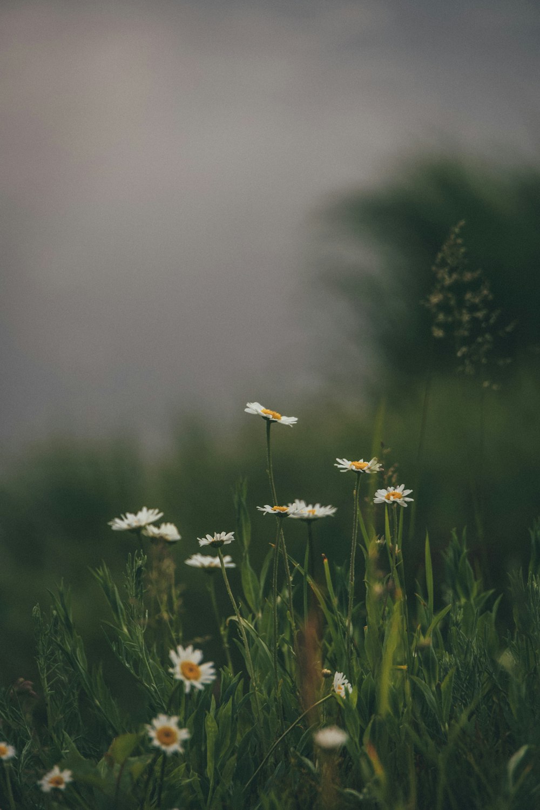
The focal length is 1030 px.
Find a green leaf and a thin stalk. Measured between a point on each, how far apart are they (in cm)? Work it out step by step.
Green leaf: pixel (429, 576), depth ~ 84.6 cm
Thin stalk: pixel (281, 532), depth ~ 78.7 cm
Gap in the image plane ~ 13.0 cm
Depth gap = 84.6 - 78.7 = 5.9 cm
Total distance = sqrt(gap in the image plane**2 + depth gap**2) = sqrt(13.0**2 + 5.9**2) = 14.3 cm
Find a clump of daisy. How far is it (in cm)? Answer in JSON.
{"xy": [135, 520], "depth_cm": 82.8}
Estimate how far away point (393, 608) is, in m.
0.838
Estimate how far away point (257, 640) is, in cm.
85.2
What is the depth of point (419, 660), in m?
0.856
